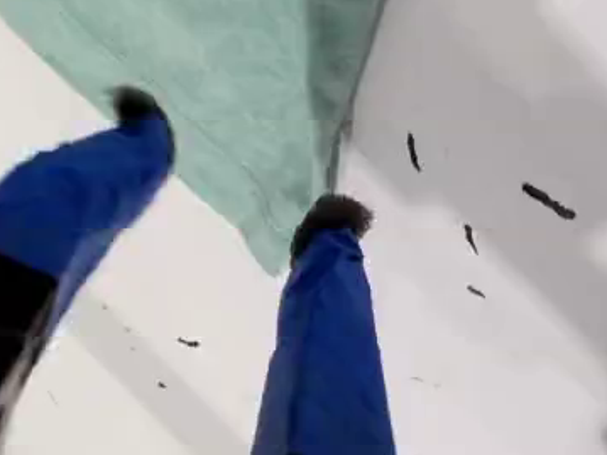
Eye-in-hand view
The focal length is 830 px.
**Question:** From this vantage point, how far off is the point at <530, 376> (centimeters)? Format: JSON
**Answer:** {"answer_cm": 23.1}

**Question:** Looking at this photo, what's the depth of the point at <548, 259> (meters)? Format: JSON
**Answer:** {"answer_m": 0.216}

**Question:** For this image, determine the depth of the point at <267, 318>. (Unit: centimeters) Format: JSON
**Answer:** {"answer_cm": 27.5}

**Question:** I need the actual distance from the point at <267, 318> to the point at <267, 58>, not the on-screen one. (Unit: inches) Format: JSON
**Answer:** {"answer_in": 3.4}

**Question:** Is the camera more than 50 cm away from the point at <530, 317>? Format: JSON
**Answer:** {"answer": false}

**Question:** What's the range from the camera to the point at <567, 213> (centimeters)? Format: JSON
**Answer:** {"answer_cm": 20.9}

